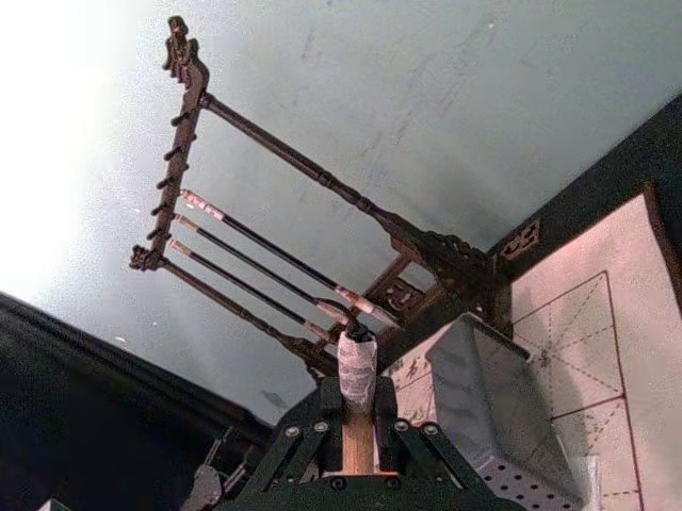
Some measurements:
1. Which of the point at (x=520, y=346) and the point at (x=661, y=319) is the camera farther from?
The point at (x=520, y=346).
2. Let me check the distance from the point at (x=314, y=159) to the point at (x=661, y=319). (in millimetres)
366 mm.
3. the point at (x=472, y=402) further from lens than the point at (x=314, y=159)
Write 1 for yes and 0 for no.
0
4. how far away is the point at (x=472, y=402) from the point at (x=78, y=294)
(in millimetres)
978 mm.
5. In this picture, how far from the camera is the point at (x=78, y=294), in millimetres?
951 mm.
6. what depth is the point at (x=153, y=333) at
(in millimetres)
963 mm.
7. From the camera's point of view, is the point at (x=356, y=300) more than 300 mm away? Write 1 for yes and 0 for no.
1
